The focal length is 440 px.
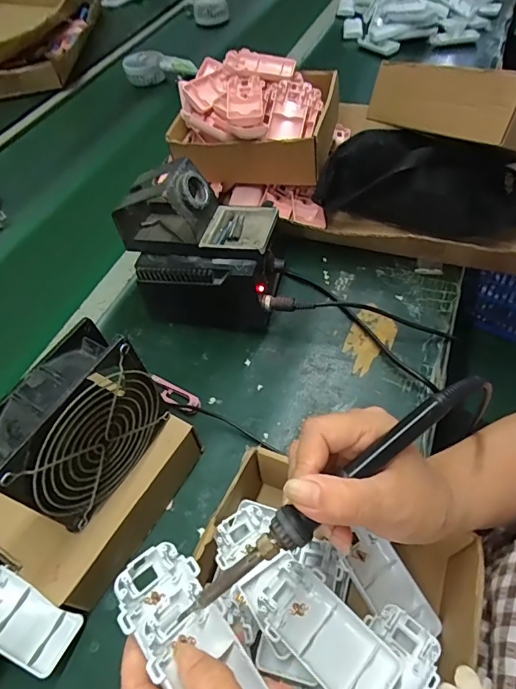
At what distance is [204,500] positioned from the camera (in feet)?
1.322

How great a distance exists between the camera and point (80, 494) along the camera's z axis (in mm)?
324

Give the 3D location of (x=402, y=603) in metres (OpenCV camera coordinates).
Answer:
(0.109, 0.195, 0.333)

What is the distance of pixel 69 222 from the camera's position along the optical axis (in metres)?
0.748

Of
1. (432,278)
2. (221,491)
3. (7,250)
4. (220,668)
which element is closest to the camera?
(220,668)

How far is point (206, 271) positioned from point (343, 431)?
10.49 inches

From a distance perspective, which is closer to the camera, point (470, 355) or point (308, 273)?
point (308, 273)

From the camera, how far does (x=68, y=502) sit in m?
0.315

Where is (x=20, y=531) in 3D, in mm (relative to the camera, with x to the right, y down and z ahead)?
(-185, 146, 344)

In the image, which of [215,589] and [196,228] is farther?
[196,228]

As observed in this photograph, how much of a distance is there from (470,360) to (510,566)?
1.302 m

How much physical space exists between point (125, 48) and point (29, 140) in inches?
16.38

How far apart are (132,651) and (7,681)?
171 mm

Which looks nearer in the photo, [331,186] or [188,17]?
[331,186]

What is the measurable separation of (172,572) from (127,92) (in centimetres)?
118.9

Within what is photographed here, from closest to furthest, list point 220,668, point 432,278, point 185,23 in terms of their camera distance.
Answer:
point 220,668, point 432,278, point 185,23

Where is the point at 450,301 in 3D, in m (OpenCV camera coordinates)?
(0.227, -0.051, 0.518)

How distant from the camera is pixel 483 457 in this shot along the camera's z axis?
0.302 m

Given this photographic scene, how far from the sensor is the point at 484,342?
54.84 inches

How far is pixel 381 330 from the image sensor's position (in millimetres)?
500

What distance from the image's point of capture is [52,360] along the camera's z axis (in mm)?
302

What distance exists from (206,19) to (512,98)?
1.073 m

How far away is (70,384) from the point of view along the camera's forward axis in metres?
0.286
